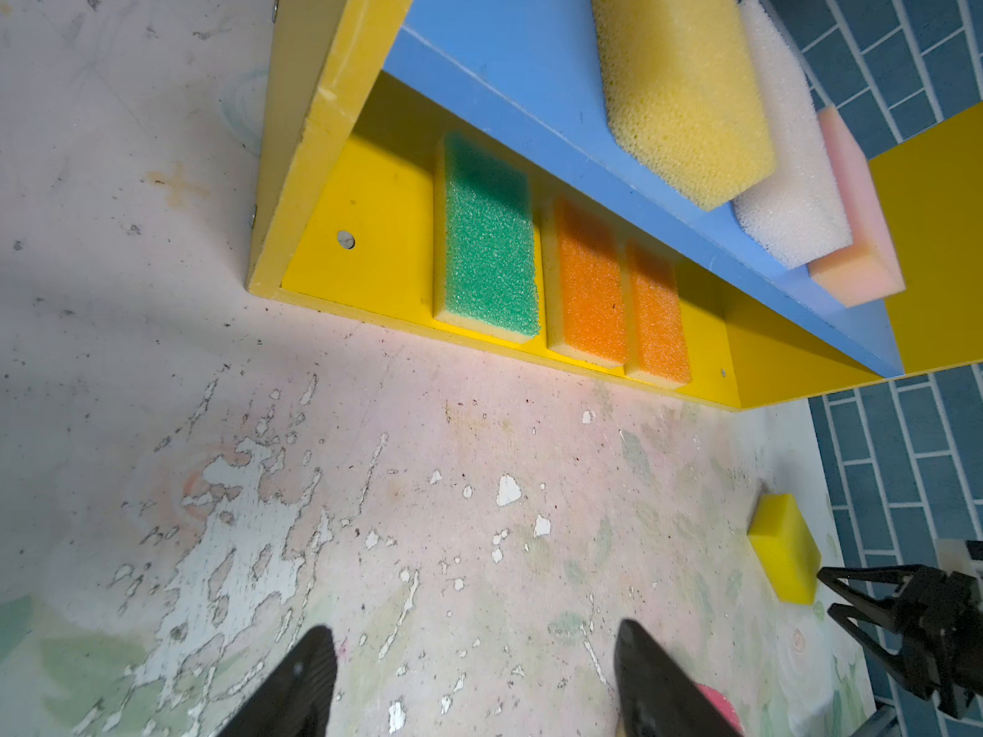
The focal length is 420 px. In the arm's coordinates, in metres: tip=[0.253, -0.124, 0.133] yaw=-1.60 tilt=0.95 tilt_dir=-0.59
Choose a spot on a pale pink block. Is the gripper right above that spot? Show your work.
Pale pink block: pixel (856, 273)
Where the gripper would land: (301, 590)
Gap right in the image ~ 0.254 m
Gap up in the image ~ 0.159 m
Image right, in the arm's axes = (cos(yaw), sin(yaw)) = (cos(-1.60), sin(-1.60)) = (-0.029, -1.000)
Image up, in the arm's axes = (-sin(yaw), cos(yaw)) = (1.000, -0.029)
Move = gap right * image right + gap up * image up = 0.254 * (-0.029, -1.000) + 0.159 * (1.000, -0.029) = (0.152, -0.259) m
New position = tip + move = (0.253, -0.124) + (0.152, -0.259) = (0.405, -0.383) m
Distance to move = sqrt(0.152**2 + (-0.259)**2) = 0.300 m
Lined up (within 0.02 m)? 0.300 >= 0.02, so no
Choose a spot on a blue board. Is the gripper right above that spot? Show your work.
Blue board: pixel (497, 56)
Where the gripper would land: (301, 590)
Gap right in the image ~ -0.005 m, after correcting for the viewing angle (in raw pixels, the point is right of the landing spot)
Gap up in the image ~ 0.140 m
Image right, in the arm's axes = (cos(yaw), sin(yaw)) = (cos(-1.60), sin(-1.60)) = (-0.029, -1.000)
Image up, in the arm's axes = (-sin(yaw), cos(yaw)) = (1.000, -0.029)
Move = gap right * image right + gap up * image up = -0.005 * (-0.029, -1.000) + 0.140 * (1.000, -0.029) = (0.140, 0.001) m
New position = tip + move = (0.253, -0.124) + (0.140, 0.001) = (0.393, -0.123) m
Distance to move = sqrt(0.140**2 + 0.001**2) = 0.140 m
Lined up (within 0.02 m)? 0.140 >= 0.02, so no
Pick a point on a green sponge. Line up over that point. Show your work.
Green sponge: pixel (484, 249)
Where the gripper would land: (301, 590)
Gap right in the image ~ 0.079 m
Gap up in the image ~ 0.178 m
Image right, in the arm's axes = (cos(yaw), sin(yaw)) = (cos(-1.60), sin(-1.60)) = (-0.029, -1.000)
Image up, in the arm's axes = (-sin(yaw), cos(yaw)) = (1.000, -0.029)
Move = gap right * image right + gap up * image up = 0.079 * (-0.029, -1.000) + 0.178 * (1.000, -0.029) = (0.176, -0.084) m
New position = tip + move = (0.253, -0.124) + (0.176, -0.084) = (0.429, -0.208) m
Distance to move = sqrt(0.176**2 + (-0.084)**2) = 0.195 m
Already lined up (within 0.02 m)? 0.195 >= 0.02, so no
